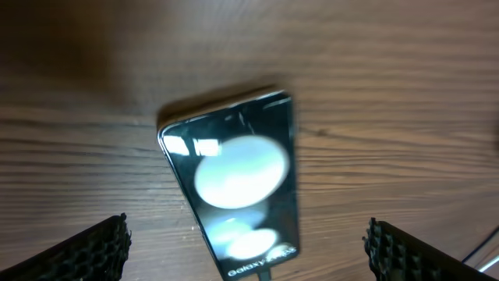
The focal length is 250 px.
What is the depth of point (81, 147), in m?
0.121
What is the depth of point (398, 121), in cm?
17.8
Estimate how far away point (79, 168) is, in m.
0.127
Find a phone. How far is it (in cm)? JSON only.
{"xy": [228, 141], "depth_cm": 13.7}
